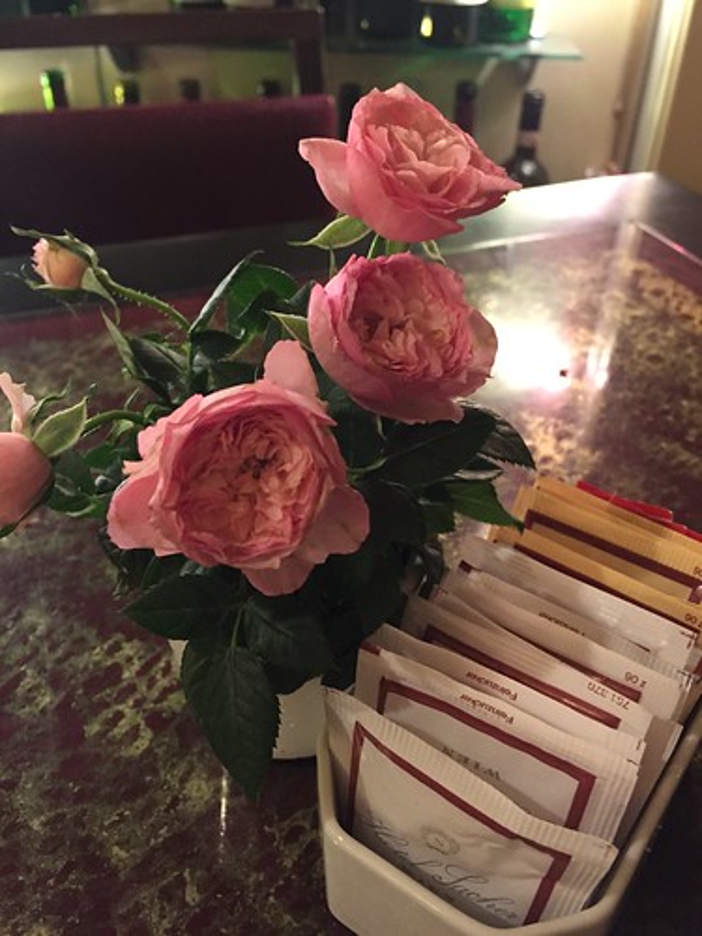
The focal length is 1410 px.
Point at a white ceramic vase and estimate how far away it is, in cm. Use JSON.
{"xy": [291, 716], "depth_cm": 45.1}
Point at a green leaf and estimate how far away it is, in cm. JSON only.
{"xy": [233, 708], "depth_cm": 38.2}
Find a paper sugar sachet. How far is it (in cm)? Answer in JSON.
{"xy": [453, 824], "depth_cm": 38.4}
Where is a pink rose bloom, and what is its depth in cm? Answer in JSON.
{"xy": [244, 482], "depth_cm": 34.3}
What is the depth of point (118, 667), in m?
0.513
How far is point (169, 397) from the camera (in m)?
0.414
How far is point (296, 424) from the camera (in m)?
0.336
